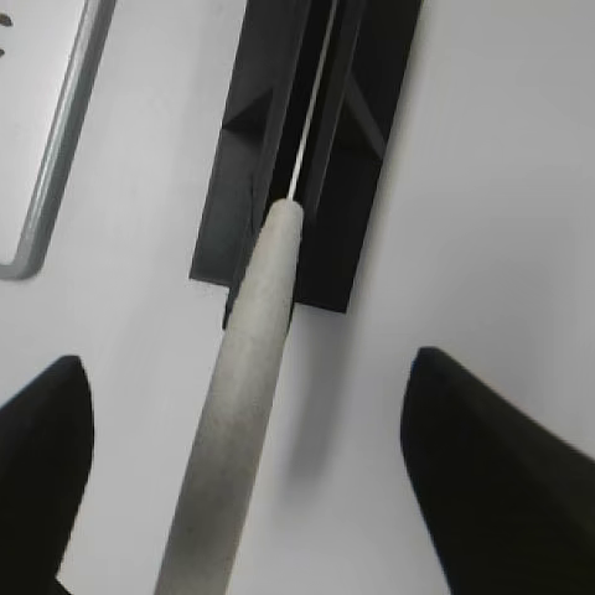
Input: Which side of the fingers is the knife located at <236, 434> on, and how far over in centimetres?
Output: left: 0.3 cm
Input: How far must I push the gripper forward so the fingertips line up with the knife located at <236, 434>?
1) 5.2 cm 2) 2.5 cm 3) 10.7 cm 4) 1.2 cm
Output: 2) 2.5 cm
